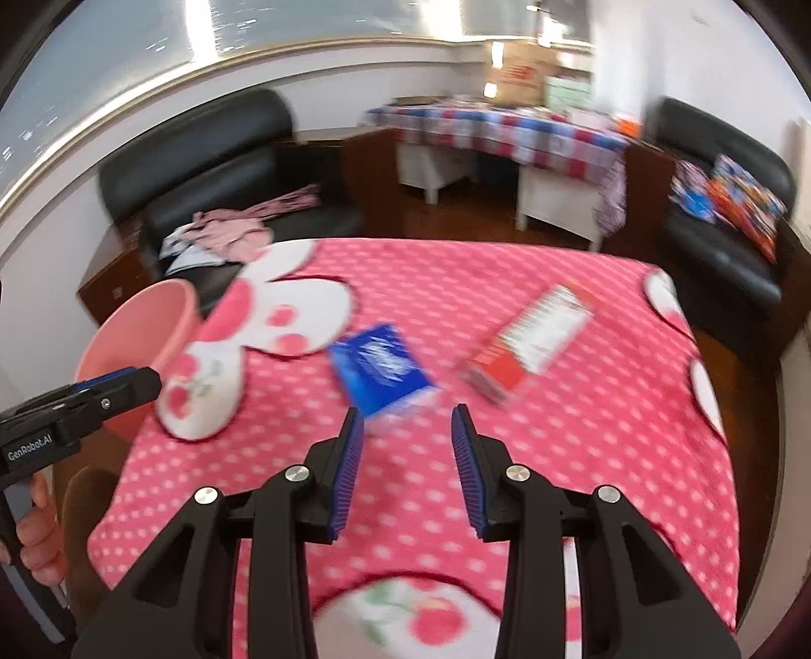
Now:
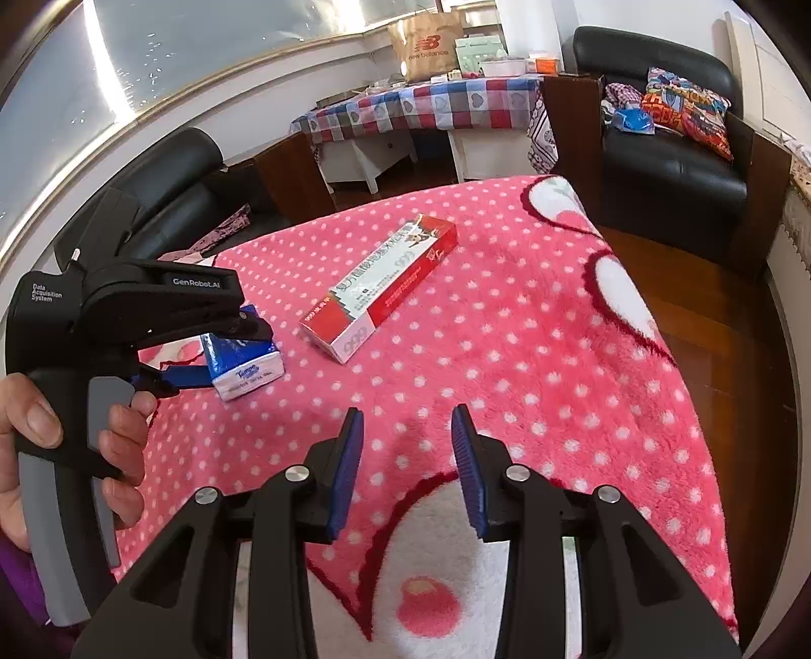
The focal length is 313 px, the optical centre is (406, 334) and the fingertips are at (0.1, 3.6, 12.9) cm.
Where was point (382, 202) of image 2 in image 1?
[518, 248]
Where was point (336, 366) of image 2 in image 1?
[496, 411]
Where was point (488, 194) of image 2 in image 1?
[615, 274]
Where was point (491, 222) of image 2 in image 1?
[619, 305]
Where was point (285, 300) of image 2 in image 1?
[427, 324]
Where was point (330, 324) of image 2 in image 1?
[508, 373]
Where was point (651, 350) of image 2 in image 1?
[719, 441]
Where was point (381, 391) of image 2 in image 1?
[542, 444]
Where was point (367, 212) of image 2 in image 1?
[506, 254]
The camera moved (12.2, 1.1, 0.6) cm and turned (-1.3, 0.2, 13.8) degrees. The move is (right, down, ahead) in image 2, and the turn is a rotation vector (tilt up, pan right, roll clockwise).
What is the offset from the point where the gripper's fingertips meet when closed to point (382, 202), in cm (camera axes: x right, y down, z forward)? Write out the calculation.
In image 1: (518, 248)
Lens distortion: too large to triangulate
Depth ≈ 30.6 cm
Right of the camera ≈ -2.5 cm
Down from the camera ≈ -13.7 cm
Offset = (right, down, depth) - fingertips = (-2.5, -13.7, 30.6) - (0.1, 3.6, 12.9) = (-2.6, -17.3, 17.7) cm
Between the fingers? no
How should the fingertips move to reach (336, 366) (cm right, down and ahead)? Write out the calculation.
In image 1: (496, 411)
Lens distortion: small
With the camera's turn undone = (496, 411) rotated by (1.3, -0.2, -13.8) degrees = (509, 380)
Disparity in x = 509 - 336 = 173 px
Pixels from centre = 509 - 406 = 103 px
Depth = (focal length * move right - pixels from centre * move ahead) / disparity = (313 * 12.2 - 103 * 0.6) / 173 = (3818.6 - 61.8) / 173 = 3756.8 / 173 = 21.7 cm
Right of the camera ≈ -5.0 cm
Down from the camera ≈ 2.3 cm
Offset = (right, down, depth) - fingertips = (-5.0, 2.3, 21.7) - (0.1, 3.6, 12.9) = (-5.1, -1.3, 8.8) cm
Between the fingers? no
